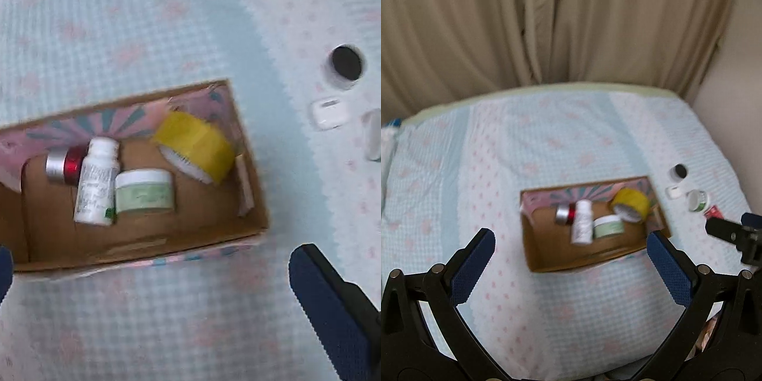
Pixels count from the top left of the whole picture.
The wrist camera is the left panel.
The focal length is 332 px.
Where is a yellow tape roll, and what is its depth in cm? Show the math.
Location: (195, 143)
Edges: (162, 121), (230, 171)
Size in pixels = sqrt((230 - 162)^2 + (171 - 121)^2) = 84 px
Actual size ≈ 9.1 cm
Depth = focal length * actual size / size in pixels = 332 * 9.1 / 84 = 36.0 cm
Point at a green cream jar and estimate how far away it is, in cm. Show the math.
Location: (143, 191)
Edges: (115, 193), (173, 188)
Size in pixels = sqrt((173 - 115)^2 + (193 - 188)^2) = 58 px
Actual size ≈ 6.7 cm
Depth = focal length * actual size / size in pixels = 332 * 6.7 / 58 = 38.4 cm
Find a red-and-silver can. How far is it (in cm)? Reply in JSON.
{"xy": [63, 165], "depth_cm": 40.3}
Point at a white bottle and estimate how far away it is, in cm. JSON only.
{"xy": [96, 184], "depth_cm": 39.0}
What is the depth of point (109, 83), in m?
0.471
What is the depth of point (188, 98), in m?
0.358
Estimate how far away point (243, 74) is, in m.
0.443
